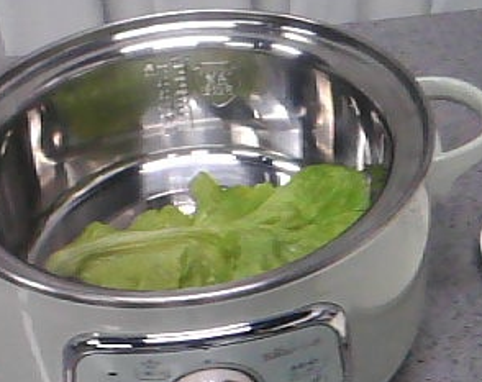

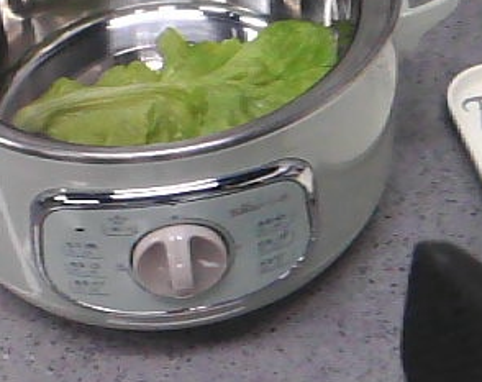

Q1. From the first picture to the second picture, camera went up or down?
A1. down

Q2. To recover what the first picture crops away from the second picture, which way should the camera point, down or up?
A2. down

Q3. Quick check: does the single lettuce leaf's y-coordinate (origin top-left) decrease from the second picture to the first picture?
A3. no

